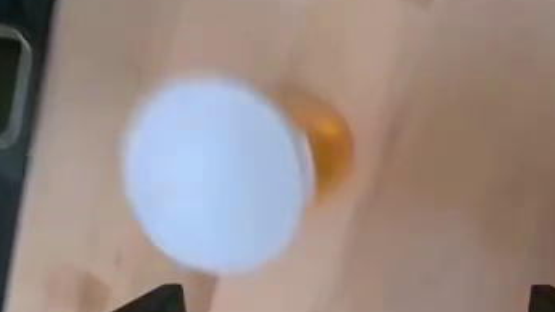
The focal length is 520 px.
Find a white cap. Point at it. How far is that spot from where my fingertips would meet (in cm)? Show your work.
Where the fingertips would meet: at (364, 304), depth: about 10.9 cm
White cap: at (217, 158), depth: about 11.7 cm
Ahead = object depth - fingertip depth = 11.7 - 10.9 = 0.8 cm
Right of the fingertips: about -3.2 cm
Down from the fingertips: about -3.1 cm
Straight-line distance = sqrt(ahead^2 + right^2 + down^2) = sqrt(0.8^2 + (-3.2)^2 + (-3.1)^2) = 4.5 cm
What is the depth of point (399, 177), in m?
0.173
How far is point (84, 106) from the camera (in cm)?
20.2
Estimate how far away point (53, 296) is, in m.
0.227
